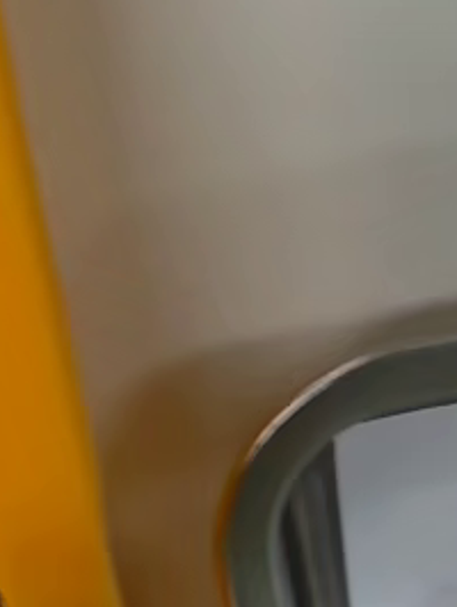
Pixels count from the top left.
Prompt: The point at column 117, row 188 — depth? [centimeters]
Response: Approx. 18 cm

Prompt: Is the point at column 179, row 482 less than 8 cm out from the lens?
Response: No

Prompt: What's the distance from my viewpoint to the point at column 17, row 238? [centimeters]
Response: Approx. 11 cm

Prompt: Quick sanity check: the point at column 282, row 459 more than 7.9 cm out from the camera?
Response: Yes

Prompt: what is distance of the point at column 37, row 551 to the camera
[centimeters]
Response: Approx. 12 cm

